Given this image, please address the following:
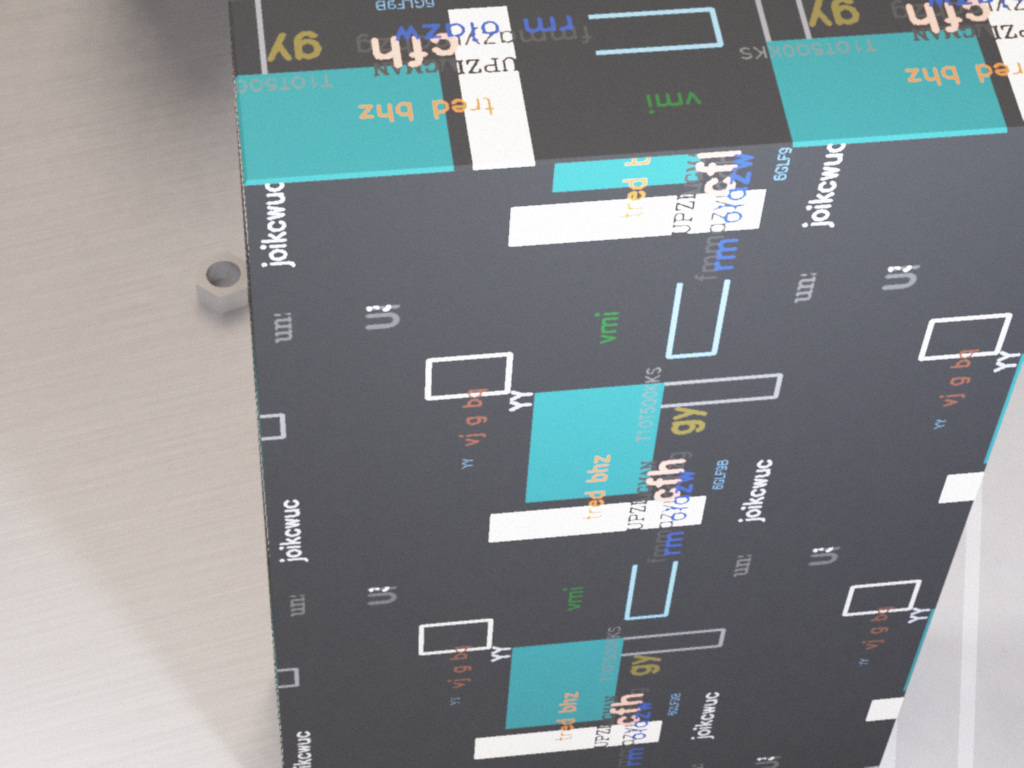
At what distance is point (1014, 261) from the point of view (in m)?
0.590

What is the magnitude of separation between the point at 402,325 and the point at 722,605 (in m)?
0.173

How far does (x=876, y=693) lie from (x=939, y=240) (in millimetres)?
226

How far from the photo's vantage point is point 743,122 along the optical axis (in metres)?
0.547

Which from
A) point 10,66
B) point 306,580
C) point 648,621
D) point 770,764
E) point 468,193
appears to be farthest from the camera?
point 10,66

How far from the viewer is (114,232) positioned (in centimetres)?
92.7

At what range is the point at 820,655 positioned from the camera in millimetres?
738

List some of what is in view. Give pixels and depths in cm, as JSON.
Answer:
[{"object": "nut", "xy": [219, 271], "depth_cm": 91.2}]

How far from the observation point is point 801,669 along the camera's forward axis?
74.3cm

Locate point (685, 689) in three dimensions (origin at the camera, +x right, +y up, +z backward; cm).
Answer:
(5.3, -9.4, -74.4)

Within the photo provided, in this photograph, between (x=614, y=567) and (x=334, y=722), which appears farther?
(x=334, y=722)

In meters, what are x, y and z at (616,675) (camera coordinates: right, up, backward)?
(0.031, -0.088, -0.731)

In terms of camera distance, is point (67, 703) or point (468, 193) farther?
point (67, 703)

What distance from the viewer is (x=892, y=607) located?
720 mm

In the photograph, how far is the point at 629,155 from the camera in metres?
0.540

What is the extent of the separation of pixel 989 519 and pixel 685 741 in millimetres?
163

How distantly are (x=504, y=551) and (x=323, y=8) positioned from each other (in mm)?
174

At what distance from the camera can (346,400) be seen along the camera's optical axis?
60.0 centimetres
